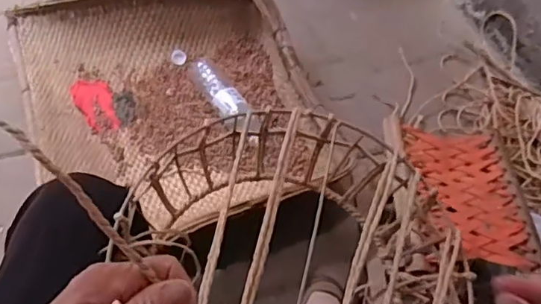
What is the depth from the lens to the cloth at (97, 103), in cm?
115.1
